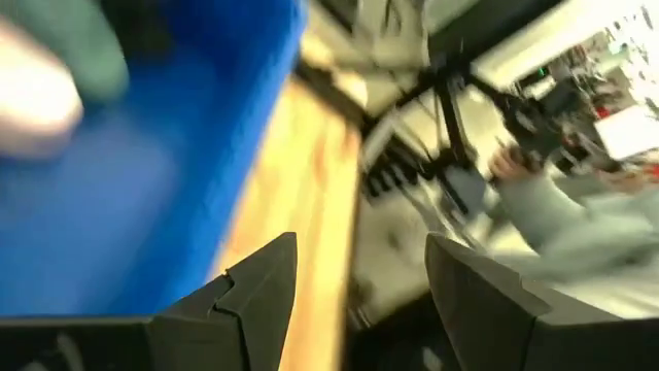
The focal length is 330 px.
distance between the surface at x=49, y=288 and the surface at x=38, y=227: 6.3cm
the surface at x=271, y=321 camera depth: 7.5cm
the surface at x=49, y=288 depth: 31.8cm
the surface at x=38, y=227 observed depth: 33.3cm
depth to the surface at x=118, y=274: 35.8cm
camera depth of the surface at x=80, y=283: 33.4cm
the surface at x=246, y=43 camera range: 50.4cm
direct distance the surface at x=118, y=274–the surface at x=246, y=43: 36.0cm
